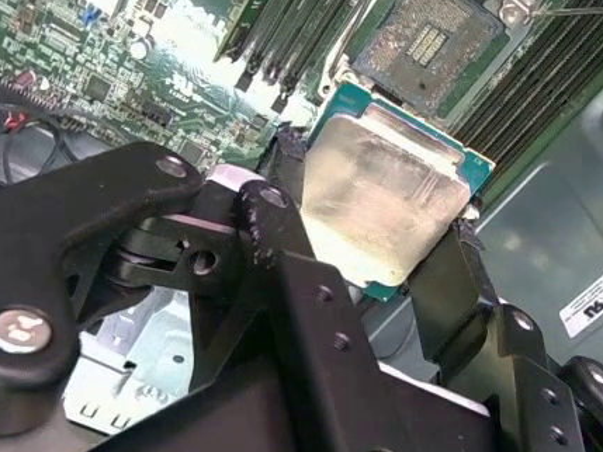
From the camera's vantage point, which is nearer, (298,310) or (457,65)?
(298,310)

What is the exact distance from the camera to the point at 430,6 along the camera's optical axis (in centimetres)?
26.4

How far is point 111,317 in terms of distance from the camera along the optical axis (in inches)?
12.41

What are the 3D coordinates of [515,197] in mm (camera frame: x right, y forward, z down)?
(121, 311, -16)

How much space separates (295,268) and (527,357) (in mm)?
50

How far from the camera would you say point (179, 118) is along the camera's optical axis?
30.9cm

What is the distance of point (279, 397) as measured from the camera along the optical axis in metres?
0.07

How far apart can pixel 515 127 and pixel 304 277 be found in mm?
246

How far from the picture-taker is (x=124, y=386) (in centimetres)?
31.4

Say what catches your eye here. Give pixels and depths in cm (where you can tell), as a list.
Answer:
- thin wire locking lever (595,11)
- cpu (385,202): 14.2 cm

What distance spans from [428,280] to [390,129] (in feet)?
0.13

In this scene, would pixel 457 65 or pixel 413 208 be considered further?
pixel 457 65

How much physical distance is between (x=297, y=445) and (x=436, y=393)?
0.03 m

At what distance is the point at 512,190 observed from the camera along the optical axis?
0.31 metres

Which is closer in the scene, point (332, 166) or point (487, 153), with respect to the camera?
point (332, 166)

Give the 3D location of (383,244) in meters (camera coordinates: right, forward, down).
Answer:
(0.022, 0.149, 0.005)

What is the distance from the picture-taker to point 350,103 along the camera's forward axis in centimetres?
13.3

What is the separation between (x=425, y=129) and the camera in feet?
0.45
